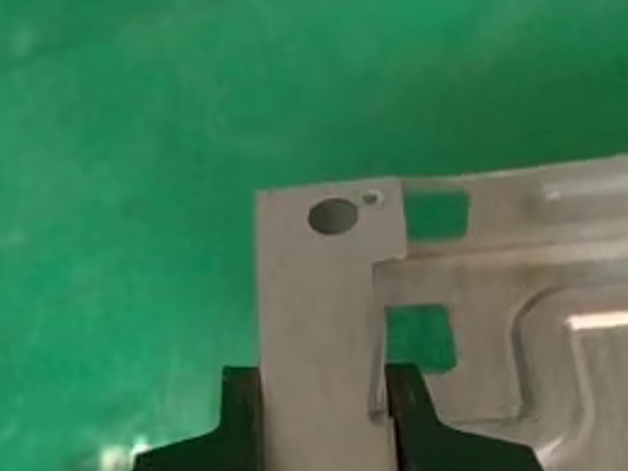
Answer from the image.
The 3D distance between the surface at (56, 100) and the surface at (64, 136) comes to 10 millimetres.
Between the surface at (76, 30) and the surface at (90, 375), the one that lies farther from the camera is the surface at (76, 30).
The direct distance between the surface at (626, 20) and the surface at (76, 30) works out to 132 millimetres.
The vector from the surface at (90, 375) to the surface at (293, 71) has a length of 86 millimetres.
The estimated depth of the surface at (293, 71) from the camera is 255 millimetres.
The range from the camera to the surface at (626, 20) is 242 millimetres.
